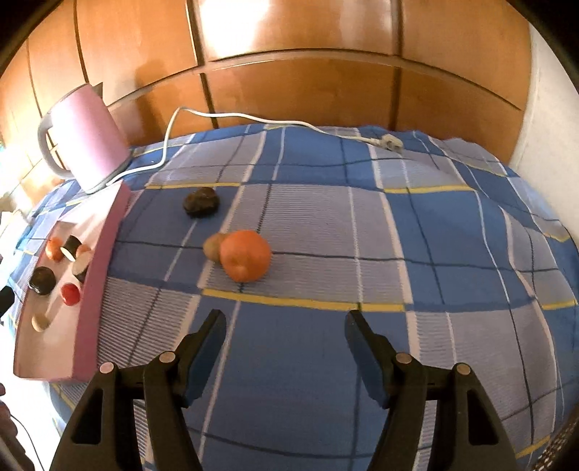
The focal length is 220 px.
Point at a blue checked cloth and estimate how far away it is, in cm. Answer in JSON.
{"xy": [398, 253], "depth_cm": 18.7}
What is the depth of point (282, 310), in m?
0.16
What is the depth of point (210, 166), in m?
0.31
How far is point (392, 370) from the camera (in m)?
0.07
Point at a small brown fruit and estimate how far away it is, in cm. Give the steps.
Pixel: (214, 247)
Edges: (210, 260), (217, 232)
Apparent size = √((217 − 210)² + (260 − 232)²) = 29 px
True size ≈ 2.5 cm
Depth = focal length × true size ÷ apparent size = 220 × 2.5 ÷ 29 = 19.0 cm
